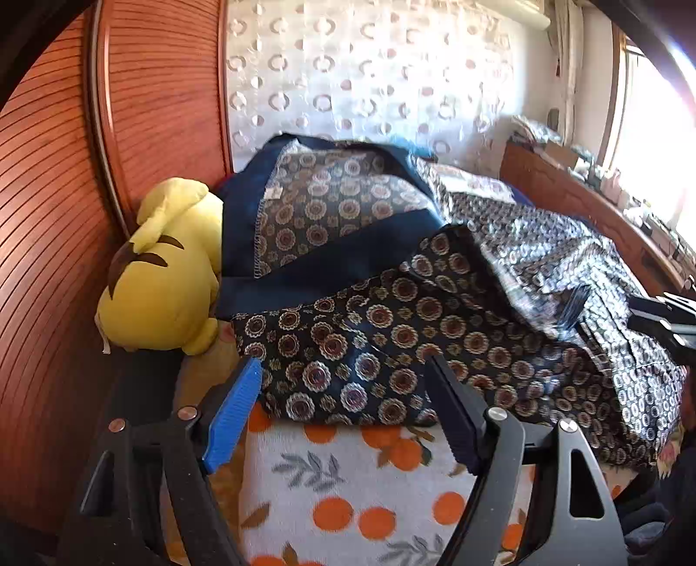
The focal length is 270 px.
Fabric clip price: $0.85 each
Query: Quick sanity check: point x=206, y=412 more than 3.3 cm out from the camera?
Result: yes
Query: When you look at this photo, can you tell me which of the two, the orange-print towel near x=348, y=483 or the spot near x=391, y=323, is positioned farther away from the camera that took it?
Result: the spot near x=391, y=323
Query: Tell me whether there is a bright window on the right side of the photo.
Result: Yes, there is a bright window.
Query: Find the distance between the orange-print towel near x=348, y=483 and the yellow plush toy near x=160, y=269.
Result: 38.0 cm
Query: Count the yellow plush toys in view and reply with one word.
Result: One
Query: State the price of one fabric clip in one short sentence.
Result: One fabric clip costs $0.85.
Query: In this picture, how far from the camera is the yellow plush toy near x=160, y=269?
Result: 34.1 cm
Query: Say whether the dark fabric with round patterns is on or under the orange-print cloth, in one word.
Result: On
